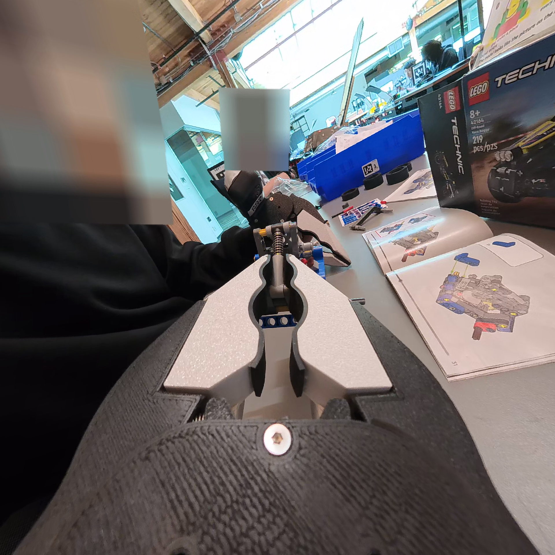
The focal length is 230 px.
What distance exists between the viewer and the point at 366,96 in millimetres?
4213

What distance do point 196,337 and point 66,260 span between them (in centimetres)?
31.5

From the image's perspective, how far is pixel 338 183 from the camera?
0.620 metres

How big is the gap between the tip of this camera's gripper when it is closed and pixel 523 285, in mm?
176

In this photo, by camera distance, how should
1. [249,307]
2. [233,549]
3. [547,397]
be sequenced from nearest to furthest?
[233,549], [249,307], [547,397]

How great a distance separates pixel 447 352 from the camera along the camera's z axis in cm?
15.8

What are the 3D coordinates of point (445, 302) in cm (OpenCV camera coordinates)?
(13.4, 2.0, 18.5)

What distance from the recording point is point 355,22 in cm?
429.7

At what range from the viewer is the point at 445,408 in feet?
0.194

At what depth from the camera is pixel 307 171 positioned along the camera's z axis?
2.597ft

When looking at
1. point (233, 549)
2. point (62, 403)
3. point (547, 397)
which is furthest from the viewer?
point (62, 403)

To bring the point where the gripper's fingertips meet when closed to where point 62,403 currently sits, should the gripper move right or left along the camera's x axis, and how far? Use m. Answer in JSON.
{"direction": "left", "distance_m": 0.208}

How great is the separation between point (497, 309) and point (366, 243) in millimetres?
199

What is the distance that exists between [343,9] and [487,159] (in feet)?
20.899

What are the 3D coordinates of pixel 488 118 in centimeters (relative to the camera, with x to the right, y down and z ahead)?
(18.6, -14.0, 20.4)

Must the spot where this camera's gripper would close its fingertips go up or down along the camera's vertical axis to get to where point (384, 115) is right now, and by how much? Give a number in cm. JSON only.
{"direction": "up", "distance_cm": 260.4}

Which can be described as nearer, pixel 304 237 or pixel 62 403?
pixel 62 403

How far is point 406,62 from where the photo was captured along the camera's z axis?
415.7cm

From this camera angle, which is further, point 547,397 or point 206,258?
point 206,258

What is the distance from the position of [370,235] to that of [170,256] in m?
0.378

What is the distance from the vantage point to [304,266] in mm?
117

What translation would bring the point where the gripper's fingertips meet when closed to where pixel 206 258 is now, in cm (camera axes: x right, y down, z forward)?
(-14.4, -2.4, 32.3)

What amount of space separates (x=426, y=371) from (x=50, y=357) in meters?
0.310

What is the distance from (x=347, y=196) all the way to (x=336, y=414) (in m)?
0.582

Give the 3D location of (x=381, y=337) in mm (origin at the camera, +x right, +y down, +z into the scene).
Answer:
(35, 20, 79)

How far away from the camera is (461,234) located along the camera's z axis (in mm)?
236

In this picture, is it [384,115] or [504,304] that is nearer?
[504,304]
